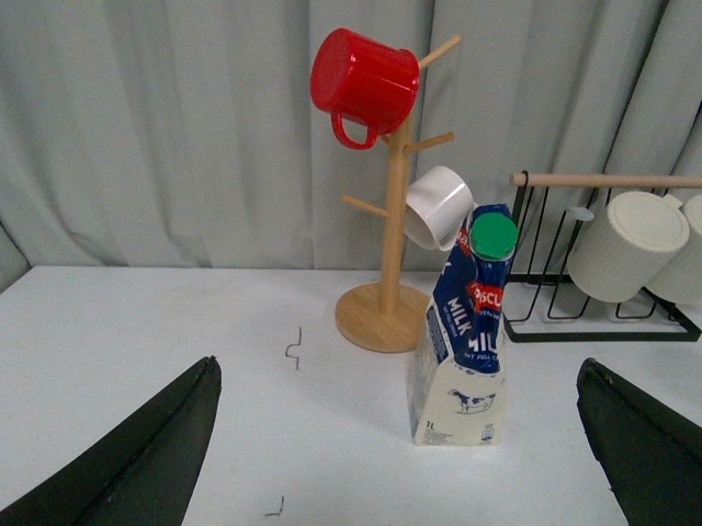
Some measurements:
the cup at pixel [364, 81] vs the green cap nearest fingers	green cap
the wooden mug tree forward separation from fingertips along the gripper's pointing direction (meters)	0.340
